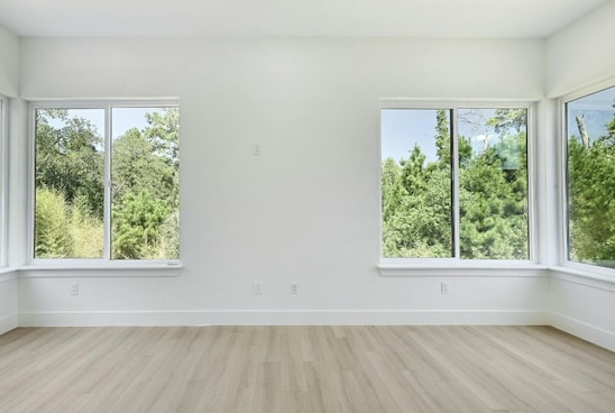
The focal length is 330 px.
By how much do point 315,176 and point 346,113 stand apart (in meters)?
0.72

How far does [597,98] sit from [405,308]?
2630mm

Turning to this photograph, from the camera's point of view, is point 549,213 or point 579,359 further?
point 549,213

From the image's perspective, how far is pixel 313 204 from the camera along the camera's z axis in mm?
3415

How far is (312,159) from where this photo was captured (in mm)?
3424

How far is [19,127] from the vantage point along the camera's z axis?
3.23 m

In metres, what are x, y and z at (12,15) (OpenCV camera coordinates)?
(-2.65, -1.72, 2.86)

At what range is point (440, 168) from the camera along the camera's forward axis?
3629 millimetres

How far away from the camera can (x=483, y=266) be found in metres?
3.52

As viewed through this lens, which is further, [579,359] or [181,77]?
[181,77]

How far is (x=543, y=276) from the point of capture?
355cm

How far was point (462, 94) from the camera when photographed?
357 cm

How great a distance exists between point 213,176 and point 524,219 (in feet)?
10.8

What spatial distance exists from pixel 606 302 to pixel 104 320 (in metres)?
4.57

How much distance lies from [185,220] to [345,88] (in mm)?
2117

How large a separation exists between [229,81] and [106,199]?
1760 mm

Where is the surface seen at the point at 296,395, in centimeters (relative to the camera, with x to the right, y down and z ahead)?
(-7, 118, 208)

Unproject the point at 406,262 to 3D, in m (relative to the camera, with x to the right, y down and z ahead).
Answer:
(1.02, 0.58, 3.54)

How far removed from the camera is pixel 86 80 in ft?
10.8

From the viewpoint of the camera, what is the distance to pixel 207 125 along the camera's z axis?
11.0ft
